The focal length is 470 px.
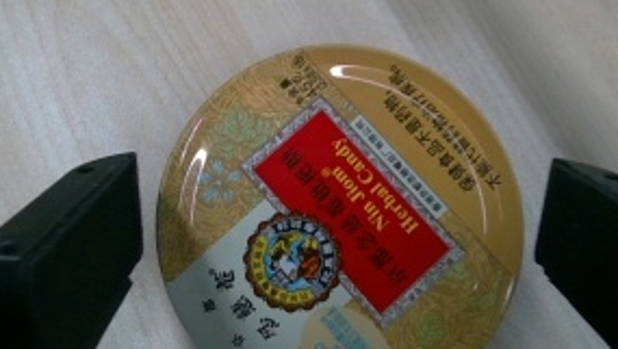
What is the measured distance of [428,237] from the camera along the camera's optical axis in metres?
0.090

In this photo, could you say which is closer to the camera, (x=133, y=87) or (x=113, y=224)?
(x=113, y=224)

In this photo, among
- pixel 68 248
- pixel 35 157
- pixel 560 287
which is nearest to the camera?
pixel 68 248

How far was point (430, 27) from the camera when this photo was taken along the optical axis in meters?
0.117

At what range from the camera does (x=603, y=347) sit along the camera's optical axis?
11.3 centimetres

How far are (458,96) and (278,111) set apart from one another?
36mm

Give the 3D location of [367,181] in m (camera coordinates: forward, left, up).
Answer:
(0.091, -0.011, -0.001)

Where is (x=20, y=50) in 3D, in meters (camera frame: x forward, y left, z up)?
(0.115, 0.073, 0.031)

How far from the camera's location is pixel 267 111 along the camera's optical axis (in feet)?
0.300

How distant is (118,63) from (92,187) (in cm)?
5.2

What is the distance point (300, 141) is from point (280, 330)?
35 mm

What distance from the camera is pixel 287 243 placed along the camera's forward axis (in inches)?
3.53

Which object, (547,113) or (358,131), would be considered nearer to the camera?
(358,131)

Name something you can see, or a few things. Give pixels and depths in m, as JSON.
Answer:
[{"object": "round gold candy tin", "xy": [337, 224], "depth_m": 0.090}]

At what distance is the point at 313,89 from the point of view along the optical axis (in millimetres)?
92

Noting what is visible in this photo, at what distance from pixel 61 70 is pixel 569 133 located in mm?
127

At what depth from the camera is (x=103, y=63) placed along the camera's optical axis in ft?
0.377

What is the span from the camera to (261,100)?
3.61 inches
